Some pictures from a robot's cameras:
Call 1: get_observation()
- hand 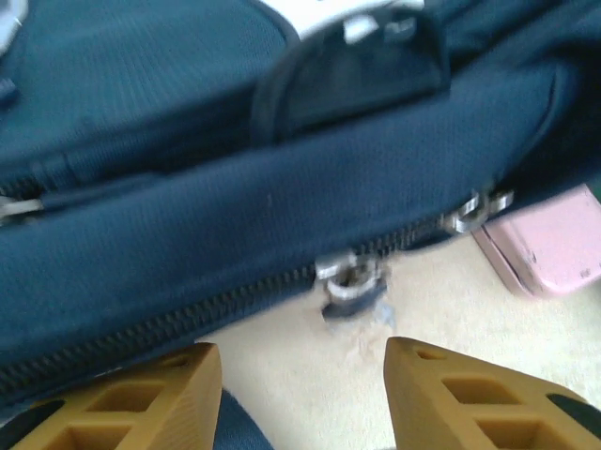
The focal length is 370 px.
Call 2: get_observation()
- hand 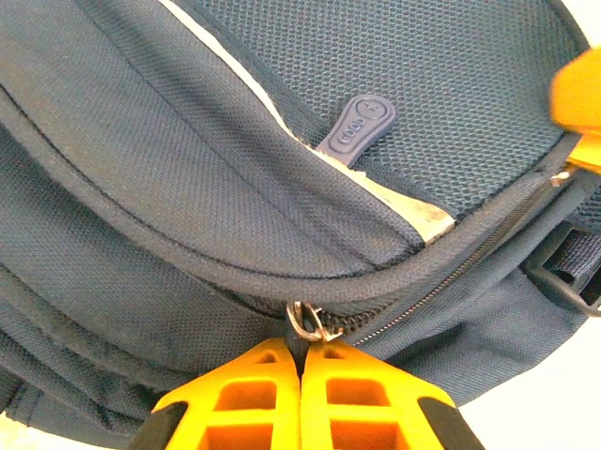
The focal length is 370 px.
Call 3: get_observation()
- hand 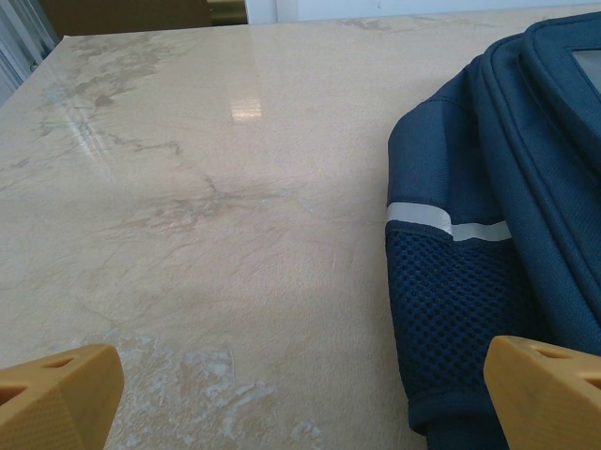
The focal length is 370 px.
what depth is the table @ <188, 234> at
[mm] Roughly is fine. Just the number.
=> 207
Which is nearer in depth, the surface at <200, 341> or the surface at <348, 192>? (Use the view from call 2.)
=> surface at <348, 192>
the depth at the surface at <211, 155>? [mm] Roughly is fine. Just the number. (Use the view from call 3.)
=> 249
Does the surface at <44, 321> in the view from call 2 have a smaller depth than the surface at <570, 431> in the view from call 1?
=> no
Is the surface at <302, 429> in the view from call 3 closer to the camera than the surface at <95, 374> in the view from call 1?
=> no
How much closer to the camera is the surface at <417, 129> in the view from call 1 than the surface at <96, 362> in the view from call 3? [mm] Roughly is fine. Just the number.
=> 24
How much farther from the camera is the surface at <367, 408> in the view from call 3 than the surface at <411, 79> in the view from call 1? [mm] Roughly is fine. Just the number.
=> 69
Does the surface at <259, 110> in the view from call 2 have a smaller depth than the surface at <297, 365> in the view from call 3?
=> yes
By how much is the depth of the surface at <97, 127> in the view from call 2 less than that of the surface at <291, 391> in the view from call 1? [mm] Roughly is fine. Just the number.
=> 121
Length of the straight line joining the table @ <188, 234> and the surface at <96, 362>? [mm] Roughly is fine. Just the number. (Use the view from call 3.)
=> 126
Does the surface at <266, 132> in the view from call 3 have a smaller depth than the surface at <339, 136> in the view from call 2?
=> no
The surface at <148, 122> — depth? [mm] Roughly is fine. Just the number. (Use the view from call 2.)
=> 82
